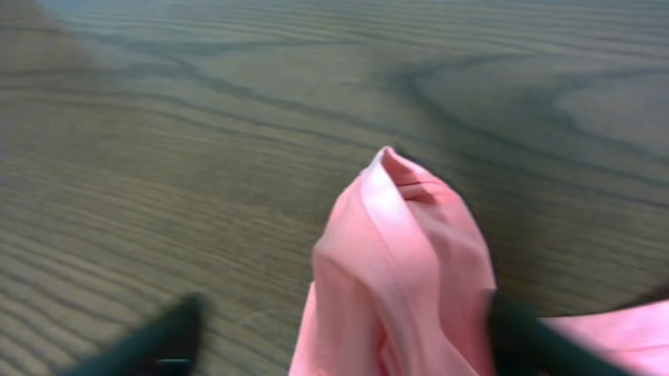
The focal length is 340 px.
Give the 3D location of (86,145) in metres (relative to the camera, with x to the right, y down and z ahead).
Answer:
(-0.203, -0.035, 0.272)

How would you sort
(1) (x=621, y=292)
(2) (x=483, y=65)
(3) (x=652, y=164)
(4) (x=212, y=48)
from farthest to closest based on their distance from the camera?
(4) (x=212, y=48)
(2) (x=483, y=65)
(3) (x=652, y=164)
(1) (x=621, y=292)

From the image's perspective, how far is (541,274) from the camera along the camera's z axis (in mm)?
164

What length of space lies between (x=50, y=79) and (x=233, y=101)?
211 millimetres

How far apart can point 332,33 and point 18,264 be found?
281 mm

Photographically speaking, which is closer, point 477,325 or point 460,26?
point 477,325

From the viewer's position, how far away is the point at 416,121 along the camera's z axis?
0.219 meters

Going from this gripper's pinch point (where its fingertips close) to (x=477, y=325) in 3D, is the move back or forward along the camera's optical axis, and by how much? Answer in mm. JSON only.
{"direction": "back", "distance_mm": 22}

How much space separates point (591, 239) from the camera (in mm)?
167

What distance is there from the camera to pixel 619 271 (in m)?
0.158

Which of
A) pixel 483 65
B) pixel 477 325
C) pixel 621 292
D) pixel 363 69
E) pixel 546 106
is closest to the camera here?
pixel 477 325

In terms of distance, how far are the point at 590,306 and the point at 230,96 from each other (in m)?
0.260

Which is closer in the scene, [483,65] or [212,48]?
[483,65]

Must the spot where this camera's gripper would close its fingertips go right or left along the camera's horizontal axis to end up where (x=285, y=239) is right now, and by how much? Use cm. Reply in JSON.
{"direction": "left", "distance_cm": 2.9}

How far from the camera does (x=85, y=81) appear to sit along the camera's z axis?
31.1cm

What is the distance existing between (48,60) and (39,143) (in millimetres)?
116

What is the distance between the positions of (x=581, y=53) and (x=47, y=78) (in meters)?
0.453

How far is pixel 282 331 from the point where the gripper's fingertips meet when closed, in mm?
94

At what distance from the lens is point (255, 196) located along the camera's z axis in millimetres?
217

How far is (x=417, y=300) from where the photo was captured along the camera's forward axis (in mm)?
94

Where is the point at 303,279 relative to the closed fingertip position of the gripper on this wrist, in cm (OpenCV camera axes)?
(-1.8, 1.6, 9.1)

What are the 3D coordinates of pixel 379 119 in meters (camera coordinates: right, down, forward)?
(0.028, -0.046, 0.225)

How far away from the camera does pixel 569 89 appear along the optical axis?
0.679ft

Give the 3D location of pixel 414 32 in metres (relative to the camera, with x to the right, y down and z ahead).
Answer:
(0.058, -0.118, 0.255)

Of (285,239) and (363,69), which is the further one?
(363,69)

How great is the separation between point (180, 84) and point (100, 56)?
114mm

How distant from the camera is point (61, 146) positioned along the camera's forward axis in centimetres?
27.7
